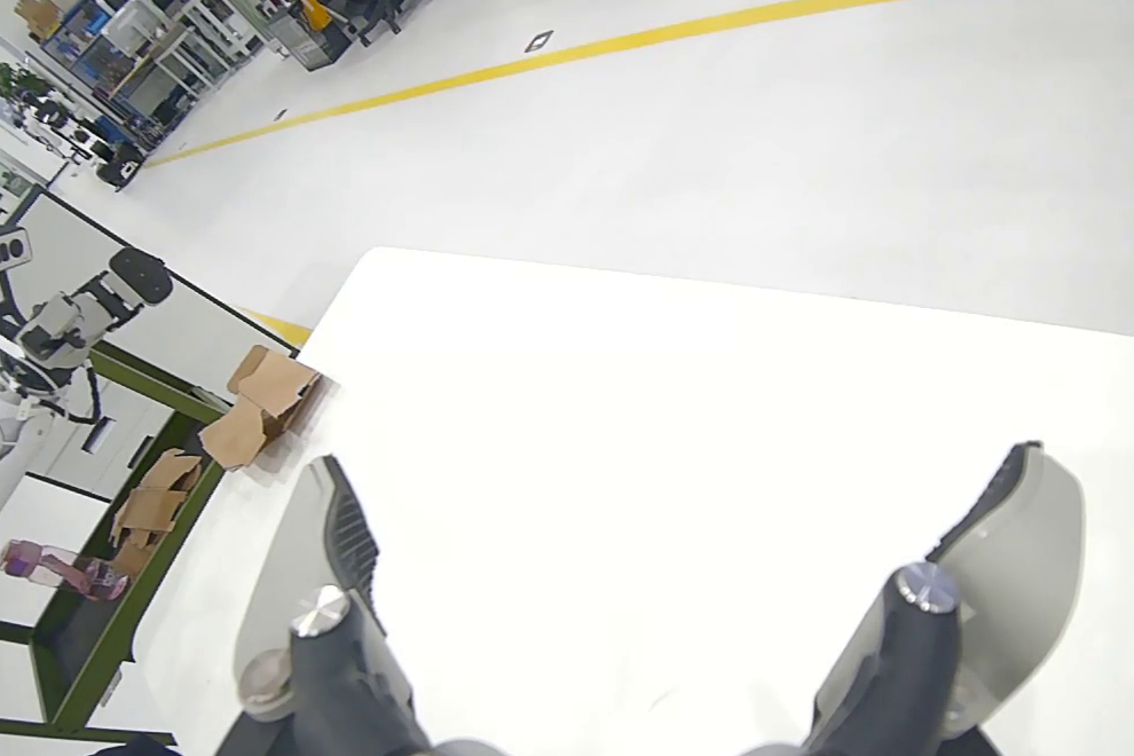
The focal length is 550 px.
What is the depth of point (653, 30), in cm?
194.9
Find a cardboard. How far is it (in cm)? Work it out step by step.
Pixel: (273, 384)
Opposite edges: (215, 461), (290, 358)
Apparent size = √((290 − 215)² + (461 − 358)²) = 127 px
Actual size ≈ 15.4 cm
Distance from the camera = focal length × actual size / apparent size = 550 × 15.4 / 127 = 66.7 cm
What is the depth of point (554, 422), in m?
0.472
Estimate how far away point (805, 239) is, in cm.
123.2
